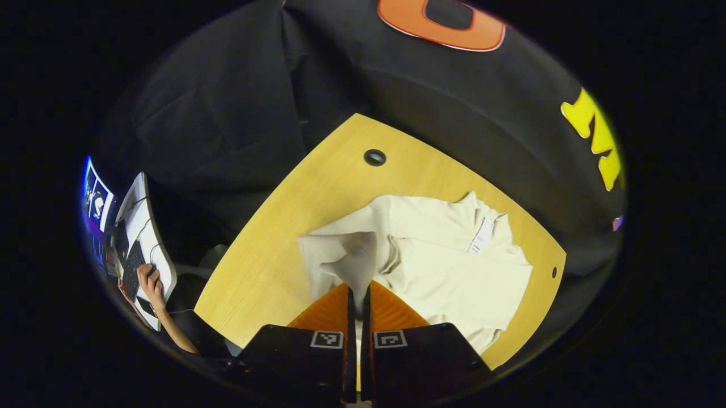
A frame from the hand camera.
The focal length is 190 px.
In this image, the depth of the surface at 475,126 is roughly 32.0cm.
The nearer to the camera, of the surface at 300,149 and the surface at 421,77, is the surface at 421,77.
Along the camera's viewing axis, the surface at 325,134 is 67.7cm out.
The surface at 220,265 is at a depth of 27.3cm.
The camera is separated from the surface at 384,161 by 41.7cm.
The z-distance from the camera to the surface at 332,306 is 9.6cm.
